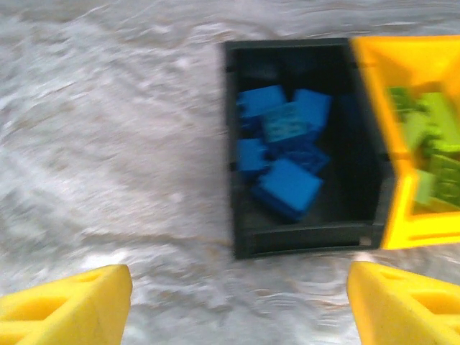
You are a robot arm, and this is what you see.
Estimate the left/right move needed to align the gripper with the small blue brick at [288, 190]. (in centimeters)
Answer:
I'd say 4.2 cm right.
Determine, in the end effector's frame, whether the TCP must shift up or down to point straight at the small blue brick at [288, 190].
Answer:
Move the gripper down.
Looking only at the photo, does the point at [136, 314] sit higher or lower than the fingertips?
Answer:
In the photo, the point at [136, 314] appears lower than the fingertips.
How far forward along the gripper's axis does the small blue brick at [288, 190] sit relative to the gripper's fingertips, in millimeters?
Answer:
The small blue brick at [288, 190]: 135 mm.
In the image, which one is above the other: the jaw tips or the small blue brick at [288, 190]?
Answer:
In the image, the small blue brick at [288, 190] is above the jaw tips.
